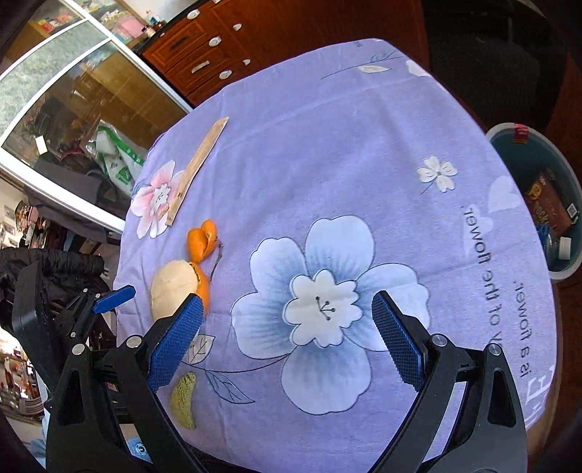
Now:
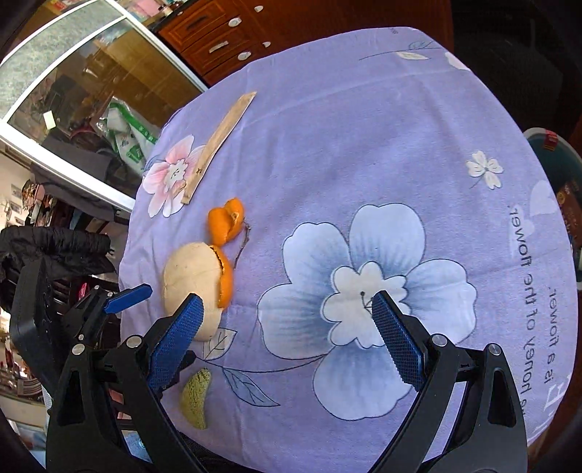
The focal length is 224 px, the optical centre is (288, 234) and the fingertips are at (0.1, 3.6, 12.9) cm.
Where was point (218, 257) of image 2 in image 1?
[195, 272]
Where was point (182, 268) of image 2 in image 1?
[165, 282]
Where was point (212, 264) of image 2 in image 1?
[191, 278]
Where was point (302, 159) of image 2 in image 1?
[266, 180]
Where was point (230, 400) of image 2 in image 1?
[213, 400]
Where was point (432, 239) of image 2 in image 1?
[381, 246]
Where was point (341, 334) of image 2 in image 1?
[301, 335]
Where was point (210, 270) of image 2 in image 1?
[189, 284]
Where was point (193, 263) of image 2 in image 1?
[175, 278]
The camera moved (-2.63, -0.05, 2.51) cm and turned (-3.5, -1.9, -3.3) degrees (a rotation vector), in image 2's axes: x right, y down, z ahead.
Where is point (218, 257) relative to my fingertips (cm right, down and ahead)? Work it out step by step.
In image 1: (195, 272)
Lens distortion: too large to triangulate
Estimated depth ≈ 19.6 cm
Right of the camera ≈ -6.3 cm
Down from the camera ≈ 2.0 cm
From the fingertips = (right, down, depth) - fingertips = (-6.3, 2.0, 19.6) - (0.1, 3.6, 12.9) = (-6.4, -1.6, 6.7) cm
Between the fingers? no
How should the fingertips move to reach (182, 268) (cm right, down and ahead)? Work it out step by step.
In image 1: (165, 282)
Lens distortion: too large to triangulate
Estimated depth ≈ 18.4 cm
Right of the camera ≈ -9.6 cm
Down from the camera ≈ 3.0 cm
From the fingertips = (right, down, depth) - fingertips = (-9.6, 3.0, 18.4) - (0.1, 3.6, 12.9) = (-9.7, -0.6, 5.5) cm
Between the fingers? no
